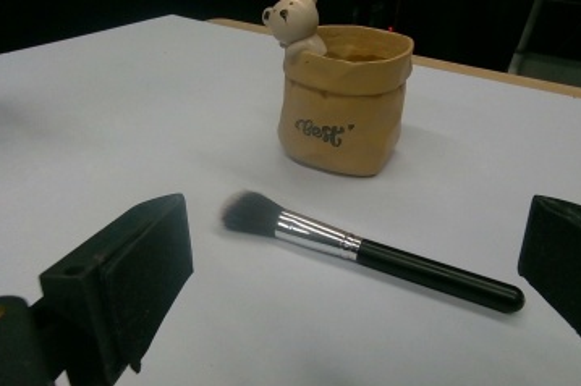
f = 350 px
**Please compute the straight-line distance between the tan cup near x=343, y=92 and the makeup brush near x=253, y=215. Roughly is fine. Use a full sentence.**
As the crow flies, the tan cup near x=343, y=92 to the makeup brush near x=253, y=215 is 8 centimeters.

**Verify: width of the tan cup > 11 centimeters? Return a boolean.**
False

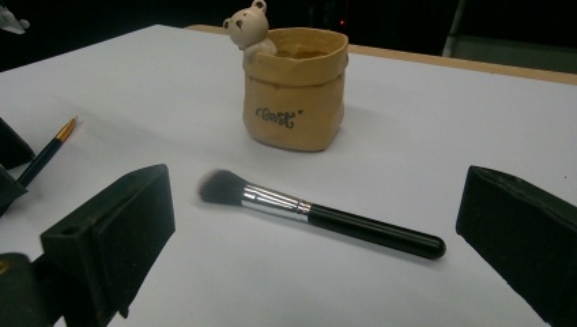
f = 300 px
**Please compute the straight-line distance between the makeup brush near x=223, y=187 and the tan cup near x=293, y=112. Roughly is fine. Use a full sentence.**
As the crow flies, the makeup brush near x=223, y=187 to the tan cup near x=293, y=112 is 7 centimeters.

